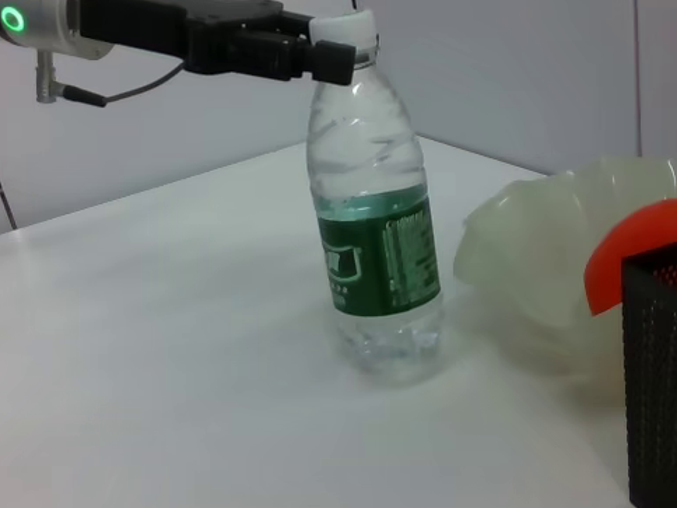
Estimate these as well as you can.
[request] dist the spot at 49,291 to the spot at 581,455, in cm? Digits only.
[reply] 44.5
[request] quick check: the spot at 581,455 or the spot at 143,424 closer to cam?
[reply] spot at 581,455
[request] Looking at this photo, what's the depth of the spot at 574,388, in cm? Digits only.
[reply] 42.7
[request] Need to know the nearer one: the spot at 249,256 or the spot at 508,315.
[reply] spot at 508,315
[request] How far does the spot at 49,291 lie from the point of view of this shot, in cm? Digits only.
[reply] 66.6
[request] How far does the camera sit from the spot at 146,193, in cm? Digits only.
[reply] 86.5
